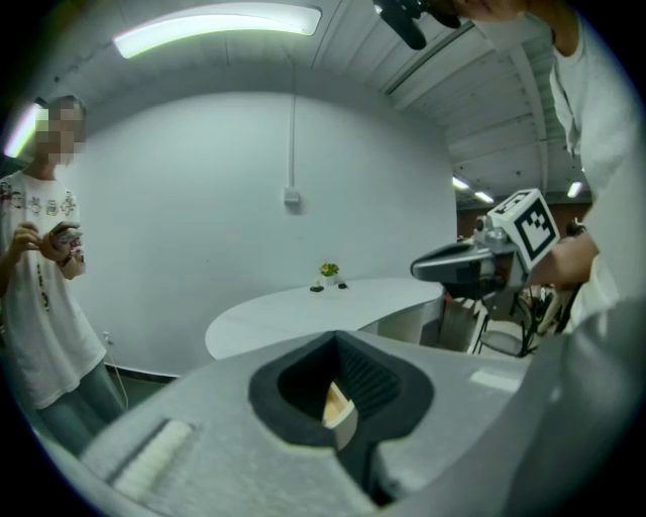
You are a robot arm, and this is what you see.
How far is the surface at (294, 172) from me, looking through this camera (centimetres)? Estimated at 85.5 centimetres.
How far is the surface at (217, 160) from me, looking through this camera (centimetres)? Estimated at 69.7 centimetres.
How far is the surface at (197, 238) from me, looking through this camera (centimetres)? Estimated at 71.2 centimetres.
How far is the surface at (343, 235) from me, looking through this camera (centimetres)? Estimated at 100.2 centimetres.
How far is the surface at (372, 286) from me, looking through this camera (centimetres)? Estimated at 89.4 centimetres.
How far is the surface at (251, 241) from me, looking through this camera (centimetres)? Estimated at 82.1 centimetres.
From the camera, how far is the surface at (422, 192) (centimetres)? The depth is 122.6 centimetres.
